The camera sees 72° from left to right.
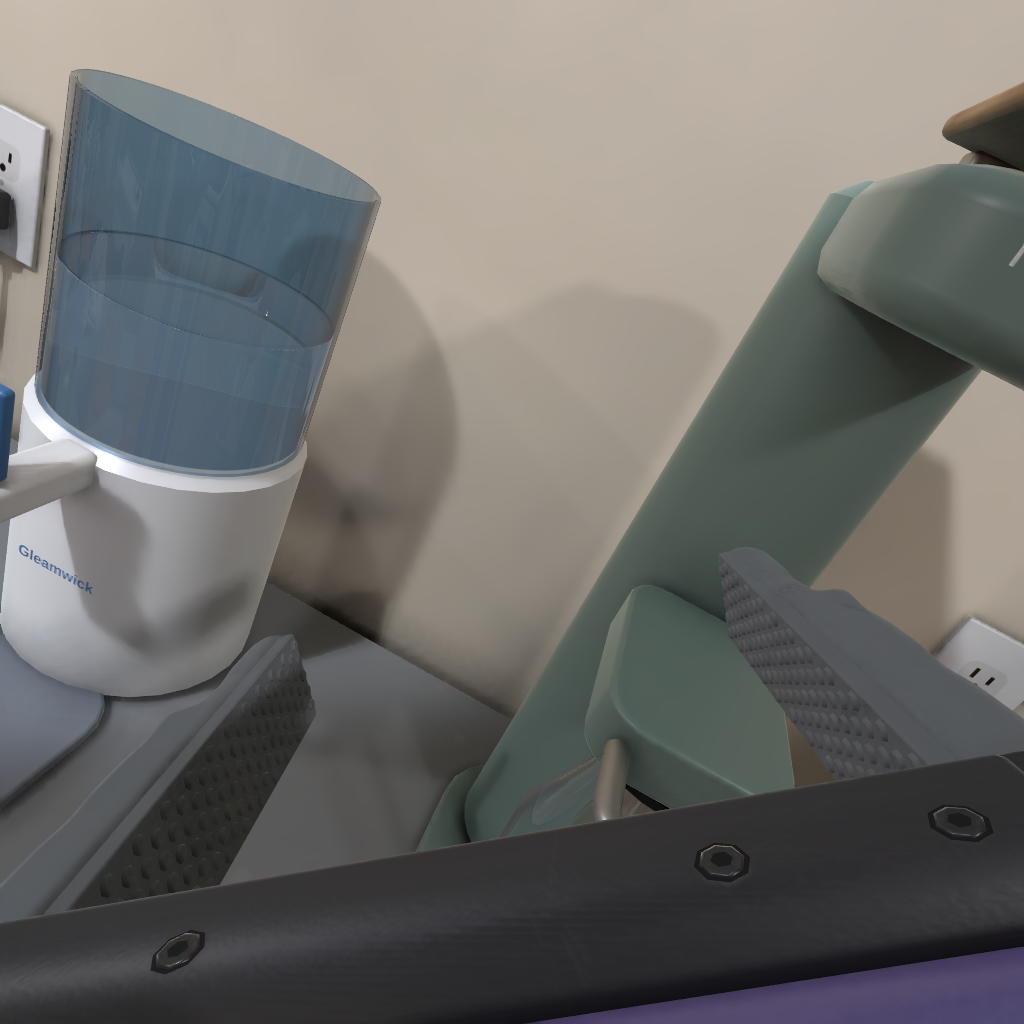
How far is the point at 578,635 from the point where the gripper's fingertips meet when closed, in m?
0.24

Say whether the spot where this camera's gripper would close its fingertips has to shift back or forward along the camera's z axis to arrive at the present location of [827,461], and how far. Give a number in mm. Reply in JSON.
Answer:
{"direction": "forward", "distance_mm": 131}

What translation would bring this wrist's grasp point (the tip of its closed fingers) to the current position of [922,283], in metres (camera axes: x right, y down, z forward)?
(0.109, -0.093, 0.003)

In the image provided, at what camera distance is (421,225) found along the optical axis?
1.656ft

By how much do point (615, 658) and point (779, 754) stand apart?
7.3 centimetres

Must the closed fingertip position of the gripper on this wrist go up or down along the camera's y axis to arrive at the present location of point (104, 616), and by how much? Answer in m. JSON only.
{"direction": "down", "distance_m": 0.033}

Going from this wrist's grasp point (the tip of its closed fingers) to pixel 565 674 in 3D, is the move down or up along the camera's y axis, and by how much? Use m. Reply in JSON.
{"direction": "down", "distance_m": 0.064}

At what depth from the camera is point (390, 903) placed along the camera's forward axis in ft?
0.21

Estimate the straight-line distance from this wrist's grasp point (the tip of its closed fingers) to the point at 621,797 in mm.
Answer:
90

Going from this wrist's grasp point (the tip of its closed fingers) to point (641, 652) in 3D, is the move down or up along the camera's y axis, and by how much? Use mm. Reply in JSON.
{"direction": "down", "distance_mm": 27}

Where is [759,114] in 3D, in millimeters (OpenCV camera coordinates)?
(151, -243, 427)

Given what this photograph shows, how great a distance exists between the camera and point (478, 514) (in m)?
0.58

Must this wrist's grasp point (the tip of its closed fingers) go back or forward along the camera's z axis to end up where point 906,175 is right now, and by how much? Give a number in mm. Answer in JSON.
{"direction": "forward", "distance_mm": 43}

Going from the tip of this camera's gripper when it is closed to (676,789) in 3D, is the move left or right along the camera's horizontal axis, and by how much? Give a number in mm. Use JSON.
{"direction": "right", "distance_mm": 61}

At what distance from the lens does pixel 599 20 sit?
0.43 metres

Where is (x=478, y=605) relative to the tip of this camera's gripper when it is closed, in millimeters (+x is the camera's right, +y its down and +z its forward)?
(-29, 49, 429)

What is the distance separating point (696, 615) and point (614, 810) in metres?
0.14

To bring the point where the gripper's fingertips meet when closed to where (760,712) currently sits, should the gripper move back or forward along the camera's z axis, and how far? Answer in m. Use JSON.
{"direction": "forward", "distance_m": 0.113}

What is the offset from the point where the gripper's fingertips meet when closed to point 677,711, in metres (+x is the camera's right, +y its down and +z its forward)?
(0.065, 0.045, 0.089)

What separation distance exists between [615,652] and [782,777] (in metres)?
0.08
